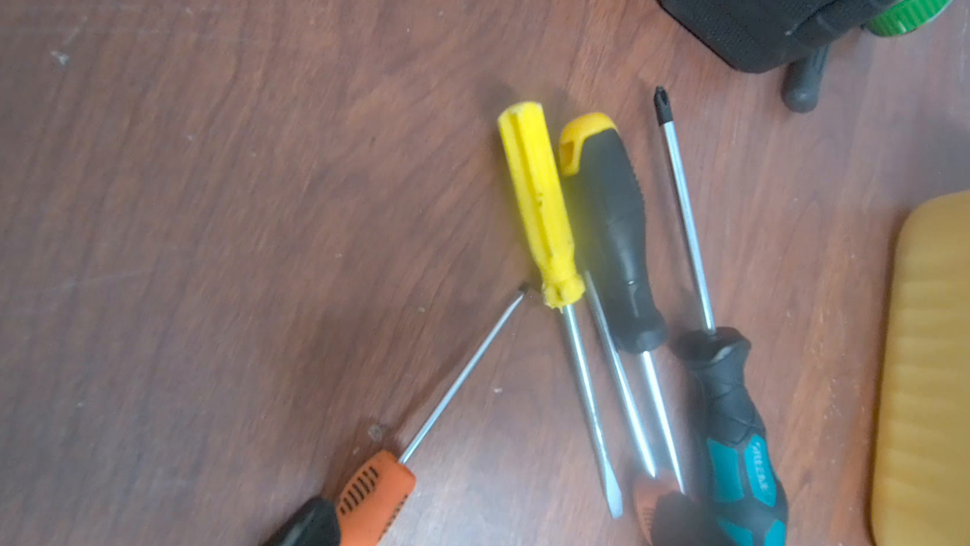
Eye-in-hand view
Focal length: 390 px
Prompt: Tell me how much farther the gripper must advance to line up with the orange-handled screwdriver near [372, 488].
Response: 18 millimetres

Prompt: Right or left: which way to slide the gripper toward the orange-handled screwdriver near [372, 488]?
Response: Left

